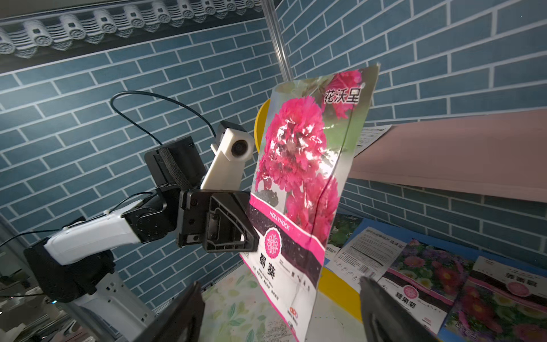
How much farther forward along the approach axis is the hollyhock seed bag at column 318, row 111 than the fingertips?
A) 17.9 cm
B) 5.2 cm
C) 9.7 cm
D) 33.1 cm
C
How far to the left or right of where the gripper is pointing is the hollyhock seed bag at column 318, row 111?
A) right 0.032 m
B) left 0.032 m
A
